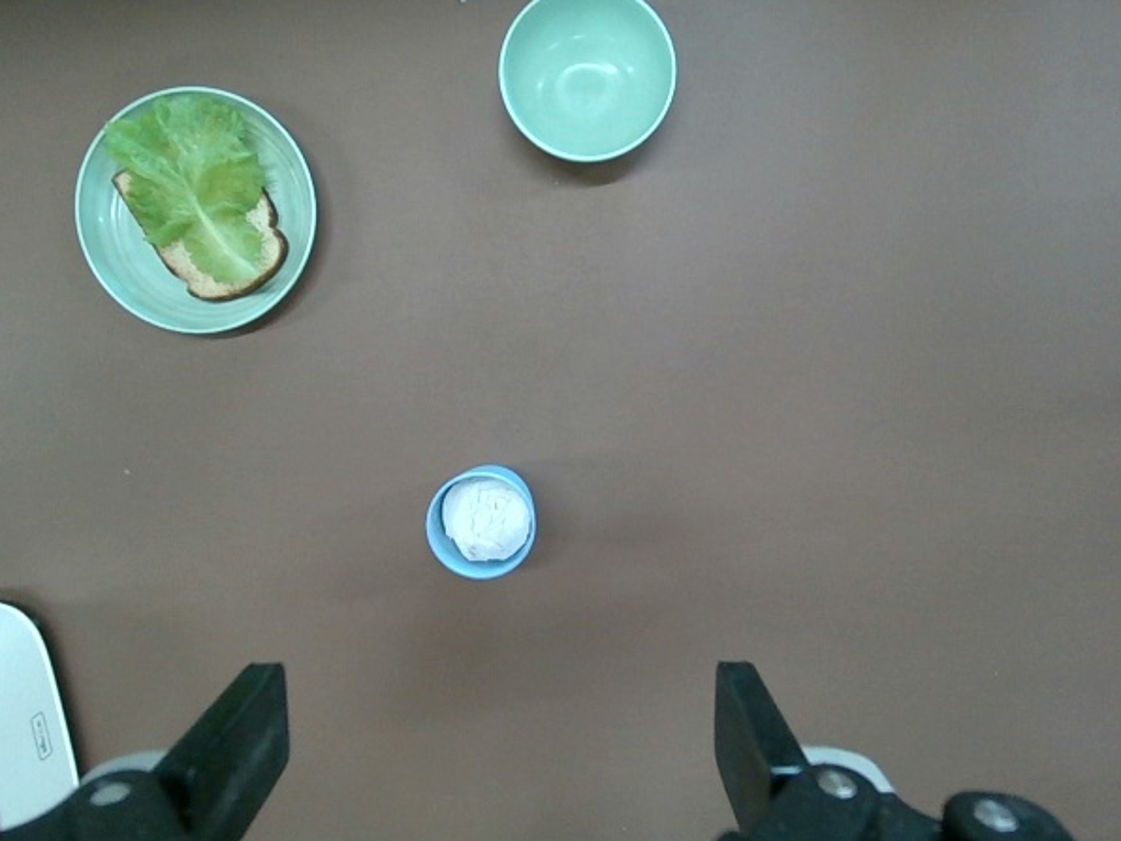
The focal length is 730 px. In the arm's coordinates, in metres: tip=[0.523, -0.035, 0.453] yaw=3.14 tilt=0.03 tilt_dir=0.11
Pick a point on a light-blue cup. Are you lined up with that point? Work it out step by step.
Light-blue cup: pixel (482, 522)
Spot straight below the gripper: (553, 427)
Gap right in the image ≈ -0.053 m
Gap up in the image ≈ -0.063 m
Image right, in the arm's axes = (cos(yaw), sin(yaw)) = (cos(3.14), sin(3.14)) = (-1.000, 0.002)
Image up, in the arm's axes = (-sin(yaw), cos(yaw)) = (-0.002, -1.000)
Move = gap right × image right + gap up × image up = -0.053 × (-1.000, 0.002) + (-0.063) × (-0.002, -1.000) = (0.053, 0.063) m
New position = tip + move = (0.523, -0.035) + (0.053, 0.063) = (0.576, 0.028) m
Length of the move = √(0.053² + 0.063²) = 0.082 m
Lined up (within 0.02 m)? 0.082 ≥ 0.02, so no
